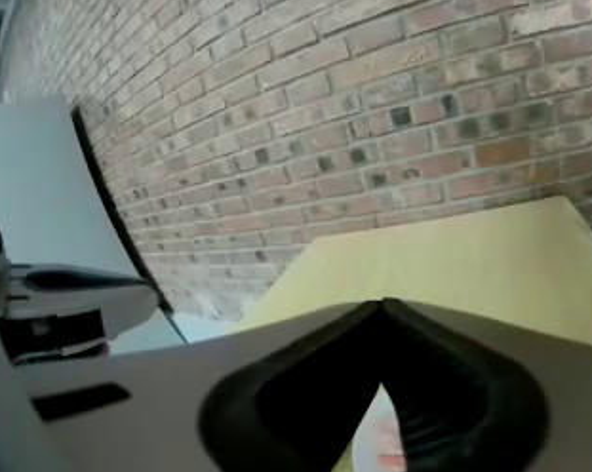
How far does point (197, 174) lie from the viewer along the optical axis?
91.8 centimetres

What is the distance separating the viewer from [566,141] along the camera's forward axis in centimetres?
36.6

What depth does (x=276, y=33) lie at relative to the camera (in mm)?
551

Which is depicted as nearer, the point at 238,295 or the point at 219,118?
the point at 219,118

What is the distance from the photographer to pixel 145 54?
0.798 m

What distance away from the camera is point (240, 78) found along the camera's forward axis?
2.167 feet

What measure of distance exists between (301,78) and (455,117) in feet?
1.148

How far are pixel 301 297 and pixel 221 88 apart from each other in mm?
556

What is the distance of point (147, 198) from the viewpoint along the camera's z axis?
45.67 inches

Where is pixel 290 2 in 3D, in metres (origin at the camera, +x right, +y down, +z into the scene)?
(-0.042, -0.491, 0.498)

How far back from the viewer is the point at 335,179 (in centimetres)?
67.2

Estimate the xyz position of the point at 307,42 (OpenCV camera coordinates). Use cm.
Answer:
(0.5, -40.7, 52.9)

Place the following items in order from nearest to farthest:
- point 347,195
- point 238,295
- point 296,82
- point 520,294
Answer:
point 520,294 → point 296,82 → point 347,195 → point 238,295

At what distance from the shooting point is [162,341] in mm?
1511

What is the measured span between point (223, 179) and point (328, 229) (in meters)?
0.350

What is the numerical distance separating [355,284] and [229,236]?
574 millimetres
